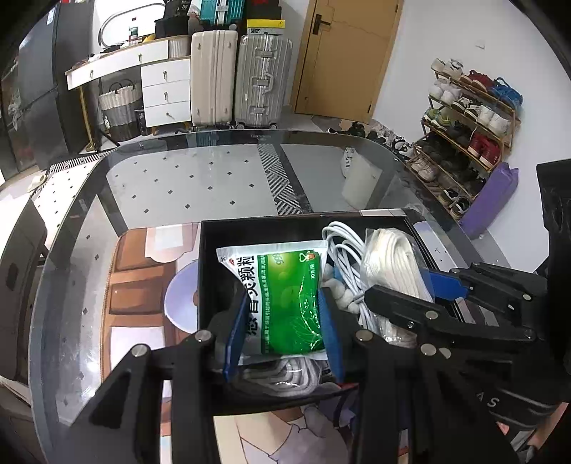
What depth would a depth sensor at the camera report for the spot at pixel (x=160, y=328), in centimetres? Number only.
15.0
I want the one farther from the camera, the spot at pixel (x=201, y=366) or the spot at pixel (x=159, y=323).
spot at pixel (x=159, y=323)
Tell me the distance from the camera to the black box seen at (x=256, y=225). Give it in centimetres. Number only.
15.0
